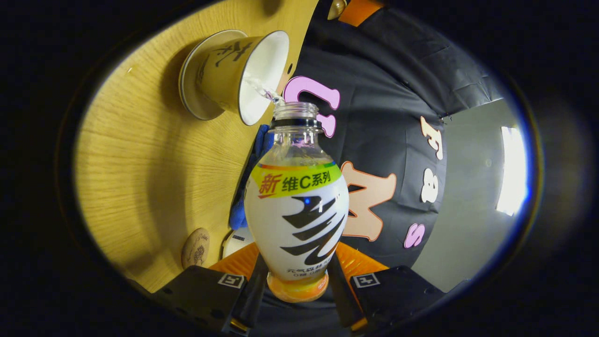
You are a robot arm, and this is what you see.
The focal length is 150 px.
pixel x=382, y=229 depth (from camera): 26 inches
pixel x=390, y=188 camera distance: 27 inches
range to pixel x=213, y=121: 6 inches
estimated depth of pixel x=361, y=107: 28 inches
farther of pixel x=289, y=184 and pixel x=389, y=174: pixel x=389, y=174
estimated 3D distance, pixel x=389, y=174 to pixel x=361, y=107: 17 inches
